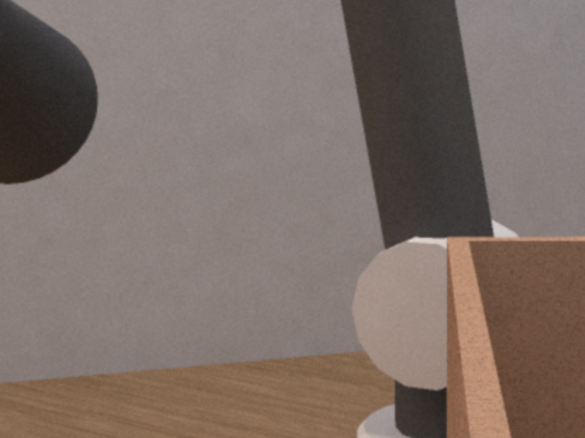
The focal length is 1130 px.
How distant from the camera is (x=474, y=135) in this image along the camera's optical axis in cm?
62.6

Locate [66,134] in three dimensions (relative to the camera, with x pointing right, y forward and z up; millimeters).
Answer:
(-97, 497, 36)

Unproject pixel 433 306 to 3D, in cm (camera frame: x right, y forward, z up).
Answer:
(7.6, 60.5, -4.7)

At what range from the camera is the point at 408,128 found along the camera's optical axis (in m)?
0.61

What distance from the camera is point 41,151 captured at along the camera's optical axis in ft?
1.62

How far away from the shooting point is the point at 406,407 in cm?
64.2

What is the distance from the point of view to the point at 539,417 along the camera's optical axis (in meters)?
0.52

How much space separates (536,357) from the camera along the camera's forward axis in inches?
20.29

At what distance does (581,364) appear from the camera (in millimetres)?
514

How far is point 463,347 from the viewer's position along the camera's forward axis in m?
0.34

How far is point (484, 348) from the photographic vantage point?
336mm
